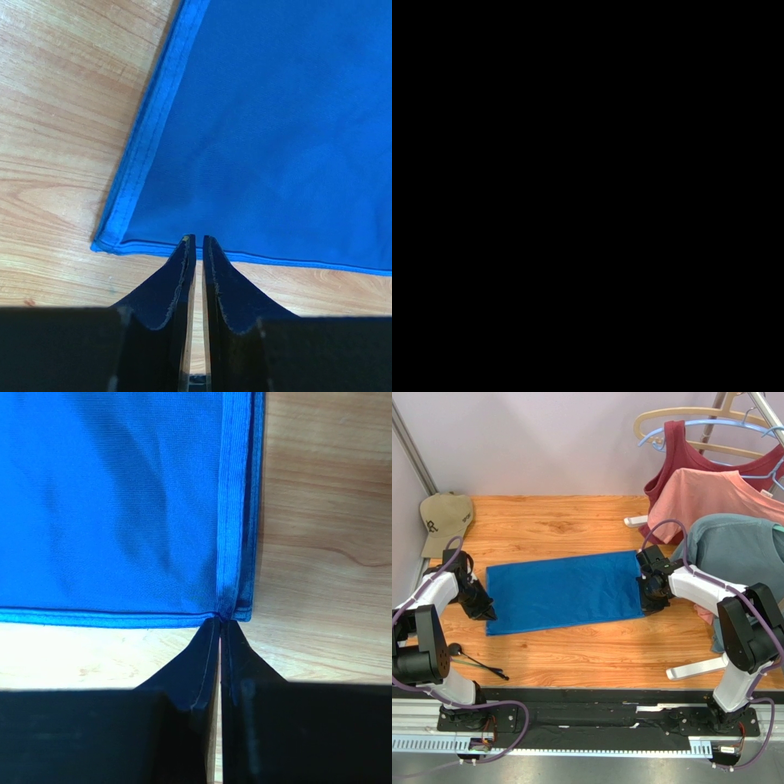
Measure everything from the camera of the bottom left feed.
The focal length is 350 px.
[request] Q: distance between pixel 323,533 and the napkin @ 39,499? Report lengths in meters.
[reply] 0.11
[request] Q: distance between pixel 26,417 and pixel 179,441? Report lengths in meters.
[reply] 0.06
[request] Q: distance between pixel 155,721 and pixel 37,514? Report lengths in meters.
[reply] 0.13
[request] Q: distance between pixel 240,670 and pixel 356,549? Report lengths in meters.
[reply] 0.08
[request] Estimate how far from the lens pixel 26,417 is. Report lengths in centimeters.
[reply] 13
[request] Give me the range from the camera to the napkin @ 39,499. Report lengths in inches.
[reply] 6
